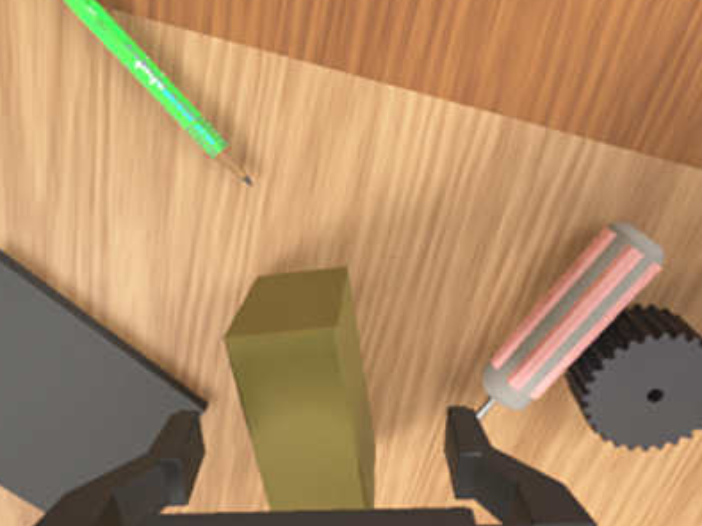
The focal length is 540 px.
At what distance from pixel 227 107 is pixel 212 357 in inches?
3.82

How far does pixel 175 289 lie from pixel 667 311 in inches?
7.27

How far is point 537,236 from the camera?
0.630 feet

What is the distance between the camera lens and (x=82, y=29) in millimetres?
177

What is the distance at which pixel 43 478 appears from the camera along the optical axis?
0.789 ft

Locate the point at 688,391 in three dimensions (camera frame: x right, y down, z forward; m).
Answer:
(0.120, 0.045, 0.185)

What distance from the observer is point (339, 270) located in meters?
0.20

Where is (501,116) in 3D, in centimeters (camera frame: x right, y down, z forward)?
(4.9, -4.8, 17.8)

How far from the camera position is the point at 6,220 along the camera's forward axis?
0.663ft

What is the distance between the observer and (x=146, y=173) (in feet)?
0.63

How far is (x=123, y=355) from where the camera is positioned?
0.21m

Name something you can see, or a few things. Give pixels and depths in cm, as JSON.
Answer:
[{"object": "block", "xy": [305, 391], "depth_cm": 16.4}, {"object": "tile", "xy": [38, 387], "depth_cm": 22.2}, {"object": "pencil", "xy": [129, 54], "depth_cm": 17.2}, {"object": "gear", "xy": [647, 380], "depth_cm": 18.5}, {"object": "screwdriver", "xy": [571, 316], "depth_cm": 17.9}]

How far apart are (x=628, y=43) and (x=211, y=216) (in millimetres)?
148

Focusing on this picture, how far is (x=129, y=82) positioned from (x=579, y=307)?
0.542 feet

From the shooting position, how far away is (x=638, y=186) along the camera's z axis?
18.3 centimetres
